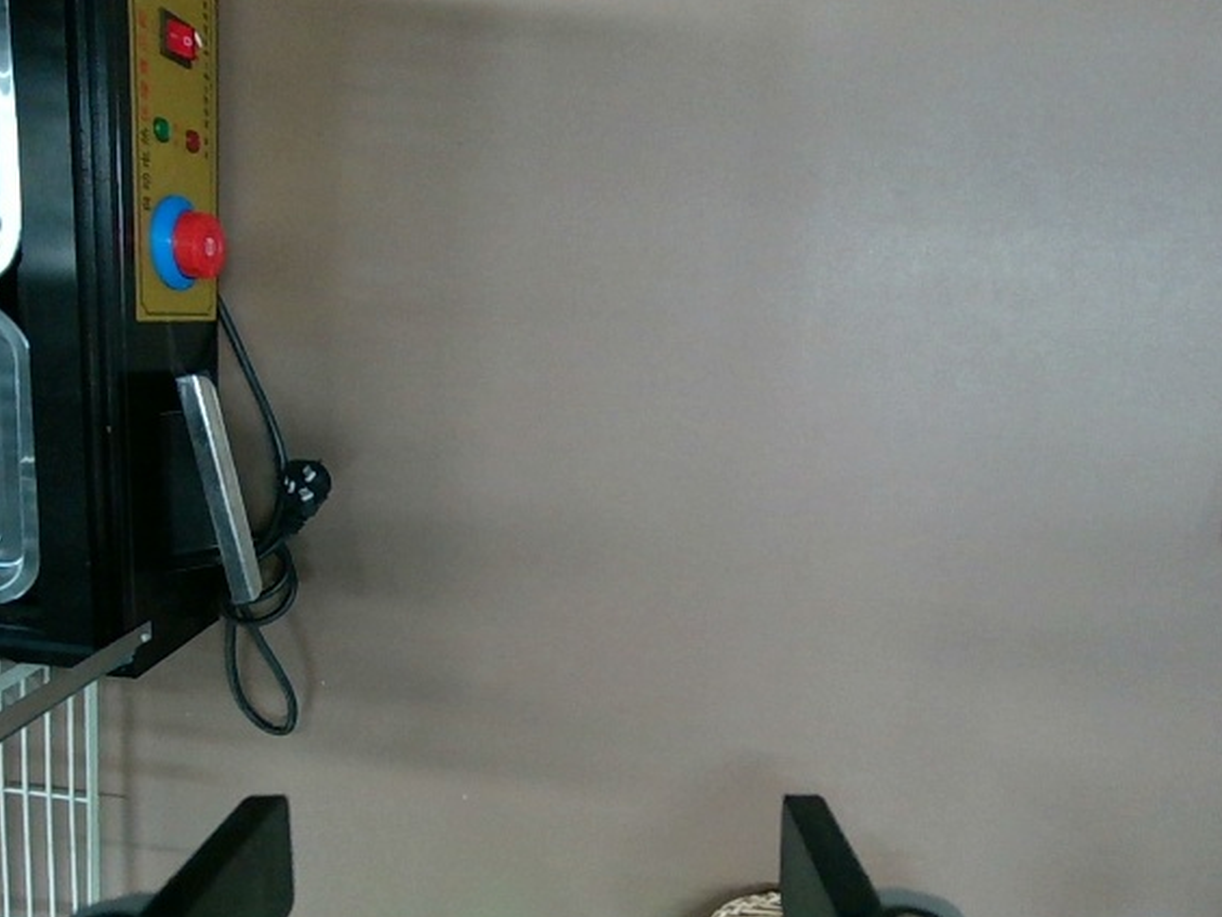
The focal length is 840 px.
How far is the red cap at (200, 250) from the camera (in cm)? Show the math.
True span ≈ 3.8 cm
Edges: (200, 213), (200, 277)
Span in the image = 277 − 213 = 64 px
Depth = focal length × true span ÷ span in the image = 840 × 3.8 ÷ 64 = 49.9 cm
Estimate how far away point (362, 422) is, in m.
0.597
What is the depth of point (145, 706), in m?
0.662
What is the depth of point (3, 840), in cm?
68.6
